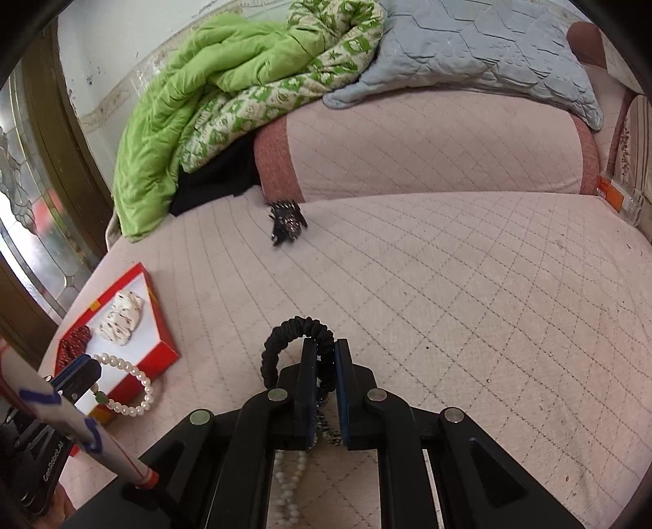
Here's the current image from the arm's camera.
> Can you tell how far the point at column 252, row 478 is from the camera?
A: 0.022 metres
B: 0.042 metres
B
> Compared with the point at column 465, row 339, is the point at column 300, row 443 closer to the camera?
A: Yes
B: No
A
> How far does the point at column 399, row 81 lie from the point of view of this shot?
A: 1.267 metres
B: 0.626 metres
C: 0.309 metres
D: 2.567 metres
C
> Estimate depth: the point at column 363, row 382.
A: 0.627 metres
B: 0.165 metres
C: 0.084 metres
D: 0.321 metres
C
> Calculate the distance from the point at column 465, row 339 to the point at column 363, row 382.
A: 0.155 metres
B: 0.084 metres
A
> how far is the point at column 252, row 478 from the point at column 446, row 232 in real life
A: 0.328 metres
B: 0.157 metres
A
